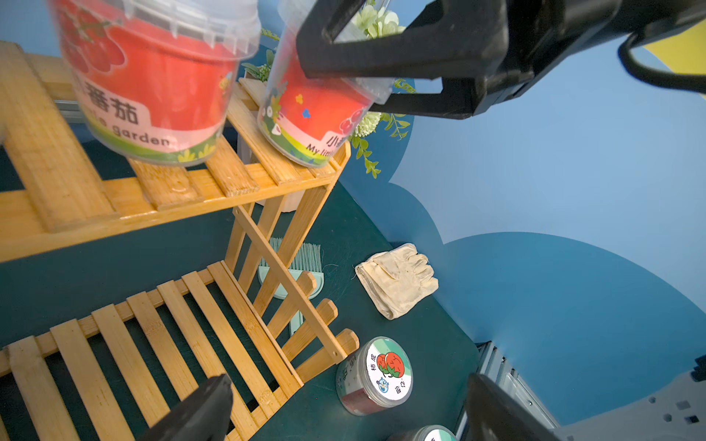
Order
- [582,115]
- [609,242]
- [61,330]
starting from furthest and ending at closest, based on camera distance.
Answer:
[609,242], [582,115], [61,330]

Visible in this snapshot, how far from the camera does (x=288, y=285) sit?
0.270 meters

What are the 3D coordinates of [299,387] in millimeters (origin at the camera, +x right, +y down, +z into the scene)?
(-64, 183, 329)

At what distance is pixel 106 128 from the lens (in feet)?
0.319

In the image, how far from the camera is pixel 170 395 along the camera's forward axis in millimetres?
270

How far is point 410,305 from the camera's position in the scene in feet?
1.745

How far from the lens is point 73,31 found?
7.6 cm

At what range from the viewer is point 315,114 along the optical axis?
0.132 metres

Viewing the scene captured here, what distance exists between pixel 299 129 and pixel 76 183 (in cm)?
9.5

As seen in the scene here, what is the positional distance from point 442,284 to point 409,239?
0.459 ft

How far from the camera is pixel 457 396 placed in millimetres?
475

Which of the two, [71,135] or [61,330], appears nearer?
[71,135]

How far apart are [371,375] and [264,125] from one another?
0.295m

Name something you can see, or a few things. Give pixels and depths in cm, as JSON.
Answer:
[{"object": "shelf", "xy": [172, 190], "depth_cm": 10.8}, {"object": "seed container", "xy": [317, 110], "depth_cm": 13.0}]

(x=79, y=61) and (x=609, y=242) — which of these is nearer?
(x=79, y=61)

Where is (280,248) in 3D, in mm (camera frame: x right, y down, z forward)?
(-74, 10, 267)

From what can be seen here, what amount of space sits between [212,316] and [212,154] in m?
0.258

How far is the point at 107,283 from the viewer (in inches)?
11.83
